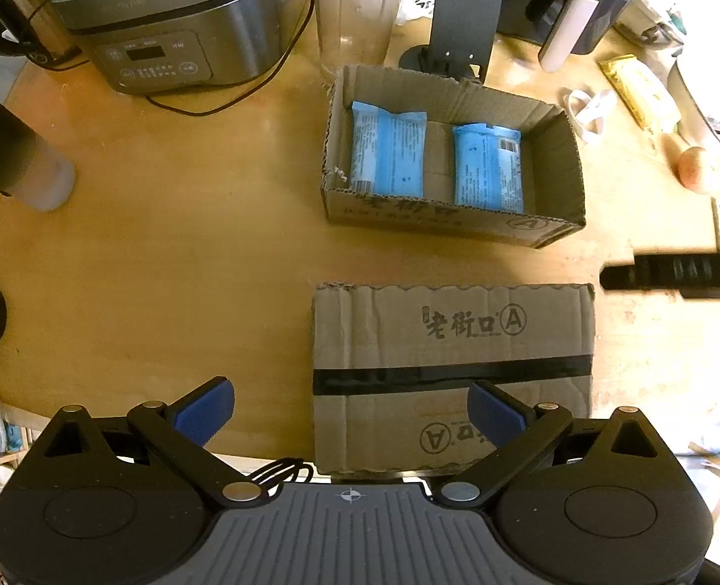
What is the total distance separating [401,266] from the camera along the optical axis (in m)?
0.327

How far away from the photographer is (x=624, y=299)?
0.347 m

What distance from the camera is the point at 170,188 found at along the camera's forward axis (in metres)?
0.320

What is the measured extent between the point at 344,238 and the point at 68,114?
403 millimetres

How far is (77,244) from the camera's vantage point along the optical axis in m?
0.305

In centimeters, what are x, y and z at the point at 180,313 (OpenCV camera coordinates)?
(-16.2, 1.8, 30.7)

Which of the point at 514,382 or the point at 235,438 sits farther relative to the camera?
the point at 235,438

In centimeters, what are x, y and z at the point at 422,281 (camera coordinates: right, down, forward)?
(5.5, -1.0, 32.8)

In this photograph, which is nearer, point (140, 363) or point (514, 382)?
point (514, 382)

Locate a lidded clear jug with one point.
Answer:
(358,11)

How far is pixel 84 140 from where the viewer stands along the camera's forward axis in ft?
1.047

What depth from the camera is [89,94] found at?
32.6 cm

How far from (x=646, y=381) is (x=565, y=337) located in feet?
0.741

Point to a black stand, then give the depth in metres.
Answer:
(458, 31), 0.267 metres

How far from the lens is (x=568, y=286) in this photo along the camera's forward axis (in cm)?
25.3

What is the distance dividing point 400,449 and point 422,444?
15 mm

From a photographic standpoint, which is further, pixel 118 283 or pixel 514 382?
pixel 118 283

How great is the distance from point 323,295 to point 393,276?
106 millimetres

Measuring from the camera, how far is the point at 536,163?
340mm
